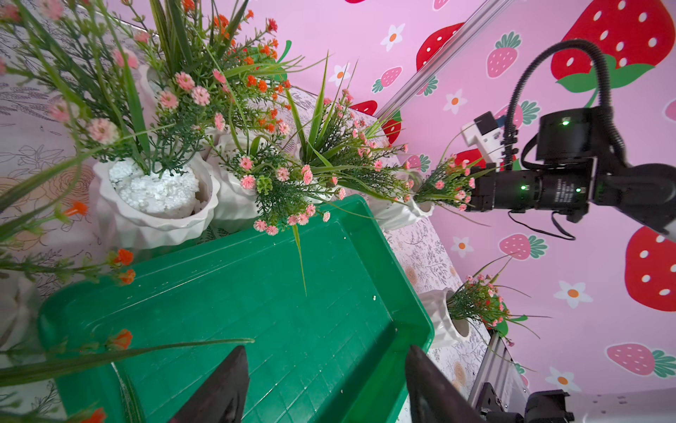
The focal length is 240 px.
To find the potted gypsophila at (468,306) in a copy of this photo rotated 180 degrees, should you look on the left or right?
Answer: left
In the camera view, is neither 'the gripper is left of the potted gypsophila' nor 'the potted gypsophila is right of the gripper' false?
Answer: yes
